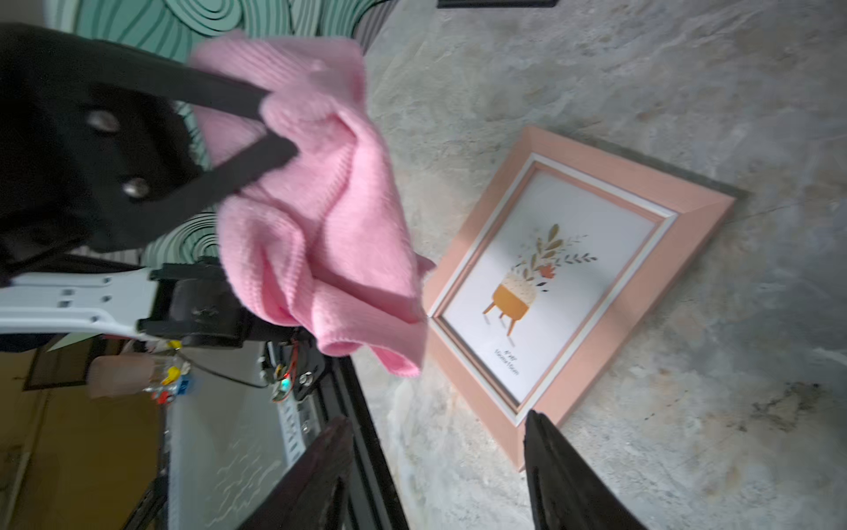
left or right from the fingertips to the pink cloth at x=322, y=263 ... left
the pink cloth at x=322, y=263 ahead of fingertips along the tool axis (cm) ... 5.8
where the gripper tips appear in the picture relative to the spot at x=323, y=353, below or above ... below
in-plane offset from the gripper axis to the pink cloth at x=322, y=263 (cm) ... 4.9 to the left, 2.7 up
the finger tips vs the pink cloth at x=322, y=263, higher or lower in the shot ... lower
